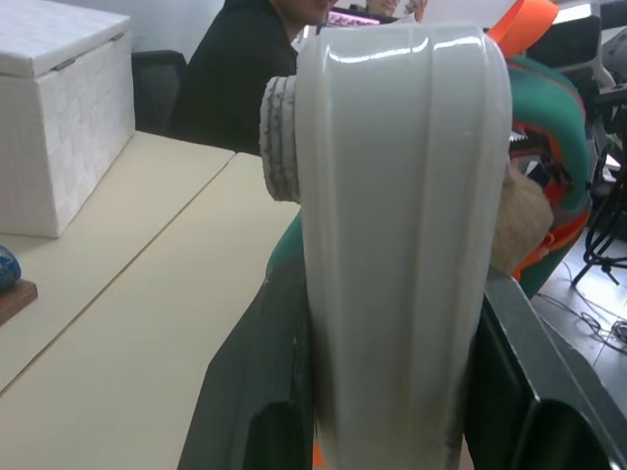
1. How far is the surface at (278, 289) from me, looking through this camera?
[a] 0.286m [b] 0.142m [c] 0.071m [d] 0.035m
c
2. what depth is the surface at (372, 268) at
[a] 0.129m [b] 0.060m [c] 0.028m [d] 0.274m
b
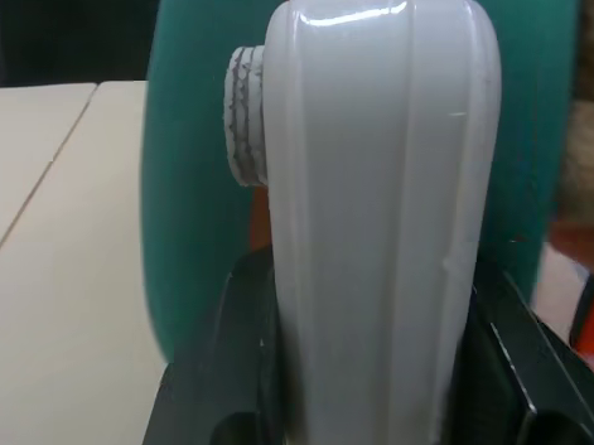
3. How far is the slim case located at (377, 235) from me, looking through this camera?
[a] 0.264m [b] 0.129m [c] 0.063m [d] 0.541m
c
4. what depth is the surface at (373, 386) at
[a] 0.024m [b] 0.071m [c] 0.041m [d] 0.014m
b
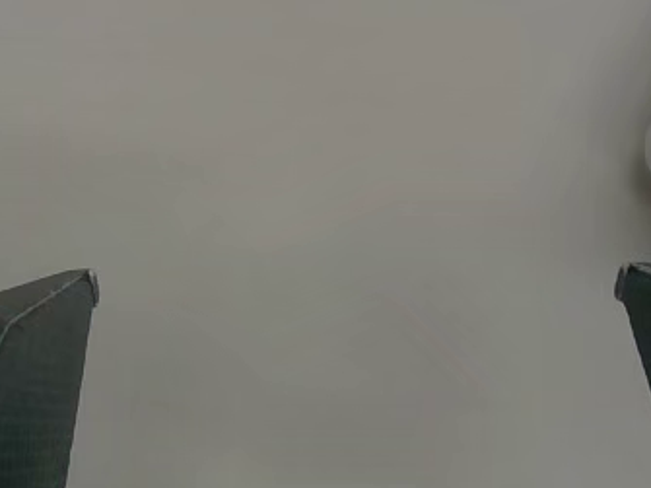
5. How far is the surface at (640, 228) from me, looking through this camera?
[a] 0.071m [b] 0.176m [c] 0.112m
b
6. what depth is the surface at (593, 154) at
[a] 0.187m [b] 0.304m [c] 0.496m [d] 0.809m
a
